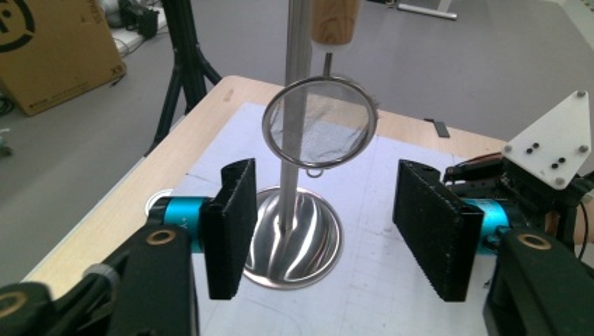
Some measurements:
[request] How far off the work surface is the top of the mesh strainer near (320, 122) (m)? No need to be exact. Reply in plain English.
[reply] The top of the mesh strainer near (320, 122) is 0.26 metres above the work surface.
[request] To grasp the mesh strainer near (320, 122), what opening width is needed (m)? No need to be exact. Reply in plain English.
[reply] The real-world width of the mesh strainer near (320, 122) is close to 0.06 metres.
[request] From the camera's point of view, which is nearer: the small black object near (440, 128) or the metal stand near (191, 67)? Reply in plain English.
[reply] Depth-wise, of the small black object near (440, 128) and the metal stand near (191, 67), the nearer is the small black object.
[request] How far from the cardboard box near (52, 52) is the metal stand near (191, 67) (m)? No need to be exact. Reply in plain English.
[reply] The metal stand near (191, 67) and the cardboard box near (52, 52) sit about 0.68 metres from each other.
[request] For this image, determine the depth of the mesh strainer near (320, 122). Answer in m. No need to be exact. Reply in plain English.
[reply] The range from the camera to the mesh strainer near (320, 122) is 0.19 metres.
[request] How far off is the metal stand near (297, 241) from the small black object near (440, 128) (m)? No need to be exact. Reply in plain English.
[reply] A string stretched from the small black object near (440, 128) to the metal stand near (297, 241) would measure 0.37 metres.
